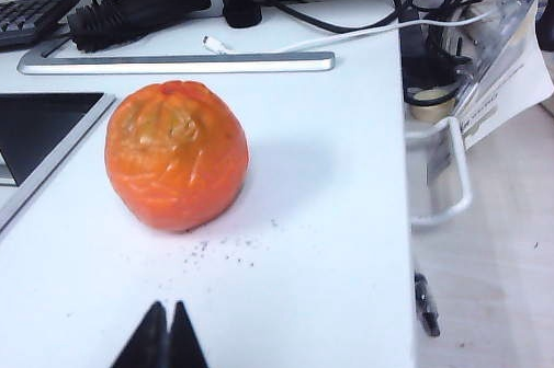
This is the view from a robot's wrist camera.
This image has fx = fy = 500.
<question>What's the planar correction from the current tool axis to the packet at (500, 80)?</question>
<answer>right 18.4 centimetres, down 6.3 centimetres</answer>
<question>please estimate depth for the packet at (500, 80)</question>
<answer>31.6 centimetres</answer>
